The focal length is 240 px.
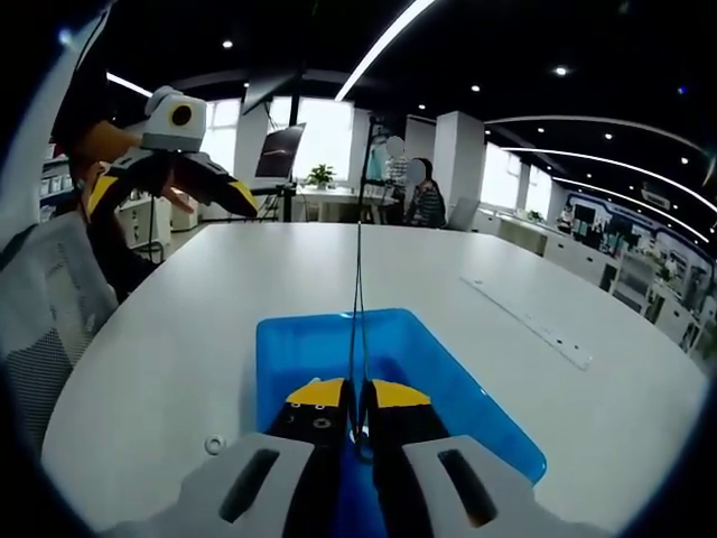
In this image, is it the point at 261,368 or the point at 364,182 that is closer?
the point at 261,368

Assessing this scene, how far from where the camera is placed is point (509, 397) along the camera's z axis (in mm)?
162

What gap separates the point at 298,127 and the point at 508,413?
0.977 m

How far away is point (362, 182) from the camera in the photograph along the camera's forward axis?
185.1 cm

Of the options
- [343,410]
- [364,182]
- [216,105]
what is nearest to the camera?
[343,410]

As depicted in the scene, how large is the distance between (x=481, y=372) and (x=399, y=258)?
33.0cm

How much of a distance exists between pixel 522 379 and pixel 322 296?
26.2 cm

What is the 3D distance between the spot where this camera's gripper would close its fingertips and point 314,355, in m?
0.064

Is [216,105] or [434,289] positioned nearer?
[434,289]

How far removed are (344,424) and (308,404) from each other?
17mm

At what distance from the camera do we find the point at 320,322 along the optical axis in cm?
17.1

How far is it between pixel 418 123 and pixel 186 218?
4799mm

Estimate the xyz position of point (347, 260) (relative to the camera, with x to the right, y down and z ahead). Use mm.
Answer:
(-24, -26, 452)

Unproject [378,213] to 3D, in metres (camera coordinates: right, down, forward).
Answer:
(0.183, -0.629, 2.393)

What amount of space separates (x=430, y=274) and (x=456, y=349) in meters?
0.220

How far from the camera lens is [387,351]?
0.199 metres

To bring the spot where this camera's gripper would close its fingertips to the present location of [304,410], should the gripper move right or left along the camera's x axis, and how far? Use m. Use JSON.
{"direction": "left", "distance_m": 0.025}

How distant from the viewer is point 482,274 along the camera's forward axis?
1.529 ft

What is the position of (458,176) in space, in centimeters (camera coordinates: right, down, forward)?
(177.3, -176.2, 375.2)

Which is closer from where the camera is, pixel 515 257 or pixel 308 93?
pixel 515 257

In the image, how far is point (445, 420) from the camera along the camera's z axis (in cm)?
13.2

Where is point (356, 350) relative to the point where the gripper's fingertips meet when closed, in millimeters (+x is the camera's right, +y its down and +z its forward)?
(-7, 2, 65)

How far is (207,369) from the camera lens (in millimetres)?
161

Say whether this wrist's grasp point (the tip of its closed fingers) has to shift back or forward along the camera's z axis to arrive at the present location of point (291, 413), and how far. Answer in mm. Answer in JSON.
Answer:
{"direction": "back", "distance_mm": 53}

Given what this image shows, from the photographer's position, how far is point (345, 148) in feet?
13.239

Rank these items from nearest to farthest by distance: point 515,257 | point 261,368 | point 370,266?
point 261,368
point 370,266
point 515,257

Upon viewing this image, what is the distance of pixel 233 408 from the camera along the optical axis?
13.4cm
